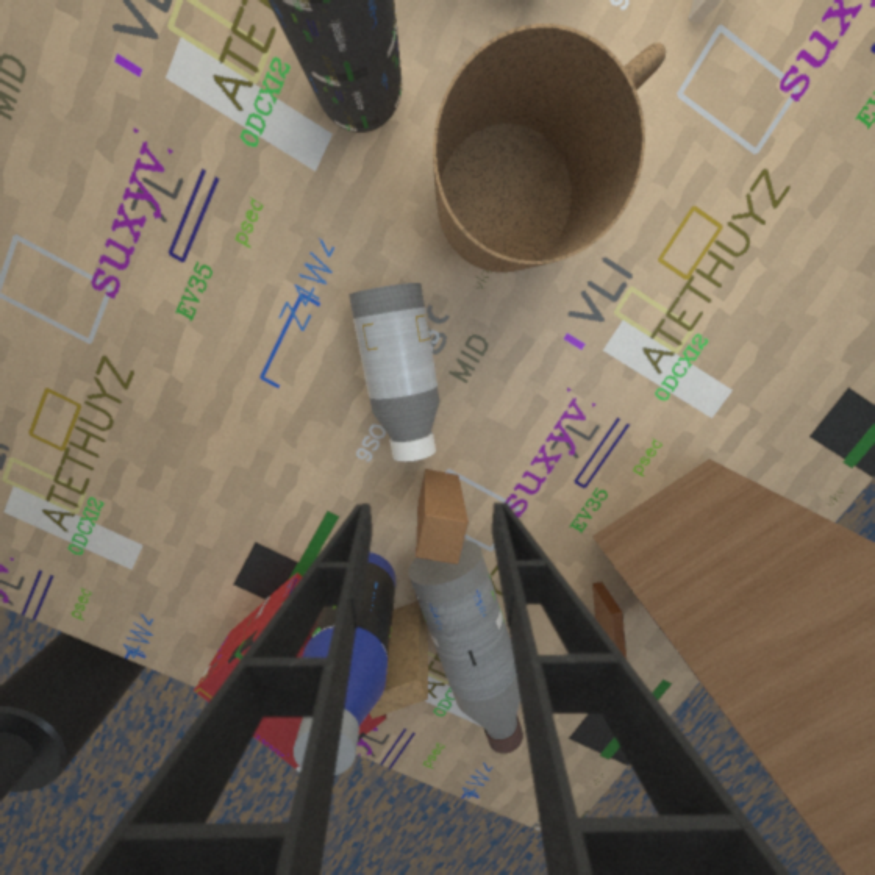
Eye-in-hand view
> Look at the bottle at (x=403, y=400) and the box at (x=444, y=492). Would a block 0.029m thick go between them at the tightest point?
No
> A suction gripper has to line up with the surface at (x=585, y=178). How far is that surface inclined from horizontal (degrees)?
87°
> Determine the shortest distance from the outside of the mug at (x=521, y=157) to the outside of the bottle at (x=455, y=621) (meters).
0.192m
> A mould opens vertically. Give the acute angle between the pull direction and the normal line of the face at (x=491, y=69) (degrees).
88°
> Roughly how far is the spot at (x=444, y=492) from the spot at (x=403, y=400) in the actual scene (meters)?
0.068m
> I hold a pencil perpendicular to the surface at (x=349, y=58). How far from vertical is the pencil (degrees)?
90°
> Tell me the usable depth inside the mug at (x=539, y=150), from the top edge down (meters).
0.092m
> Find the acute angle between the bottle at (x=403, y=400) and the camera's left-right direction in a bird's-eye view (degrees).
81°
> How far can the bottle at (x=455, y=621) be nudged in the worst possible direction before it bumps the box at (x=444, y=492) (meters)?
0.026m
